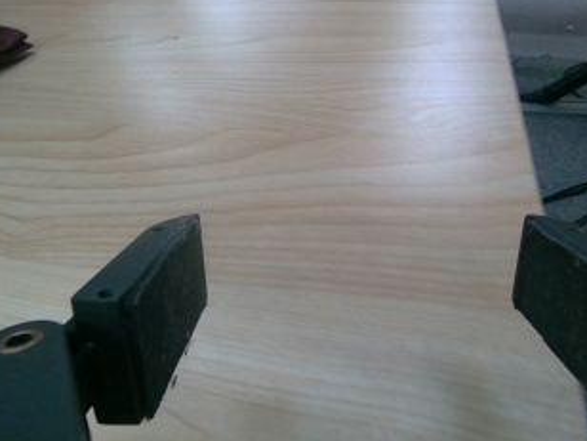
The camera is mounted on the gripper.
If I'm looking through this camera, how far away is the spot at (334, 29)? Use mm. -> 266
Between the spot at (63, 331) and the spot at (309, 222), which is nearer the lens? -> spot at (63, 331)
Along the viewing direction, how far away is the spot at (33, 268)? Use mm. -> 168
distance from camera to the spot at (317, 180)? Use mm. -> 179
